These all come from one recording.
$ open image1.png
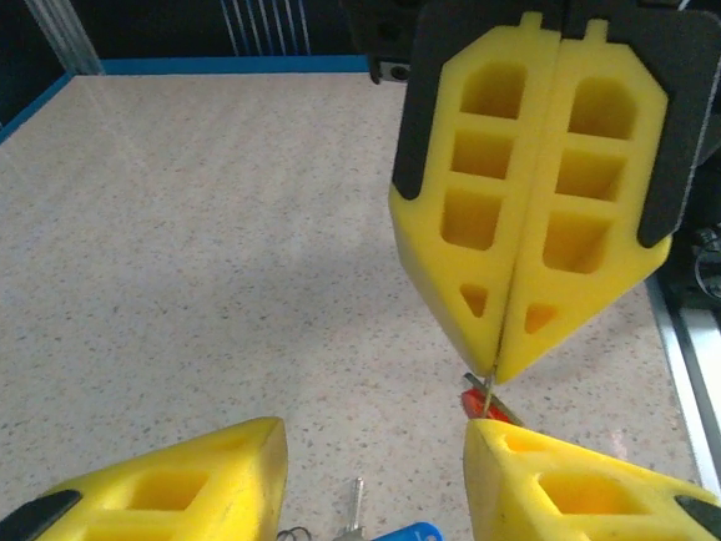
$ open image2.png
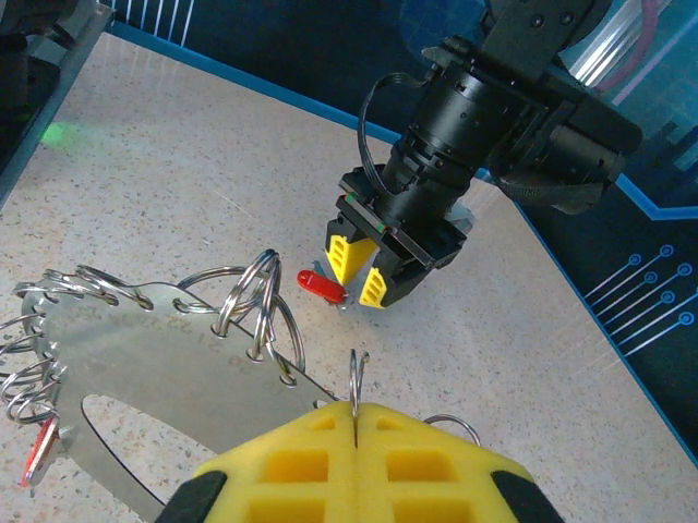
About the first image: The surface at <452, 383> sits 33 centimetres from the camera.
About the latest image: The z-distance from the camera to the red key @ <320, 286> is 38 centimetres.
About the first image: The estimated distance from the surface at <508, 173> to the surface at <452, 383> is 26 centimetres.
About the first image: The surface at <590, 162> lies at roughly 8 centimetres from the camera.
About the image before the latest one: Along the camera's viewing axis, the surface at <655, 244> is 8 centimetres out.
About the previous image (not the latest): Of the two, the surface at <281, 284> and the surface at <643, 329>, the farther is the surface at <281, 284>.
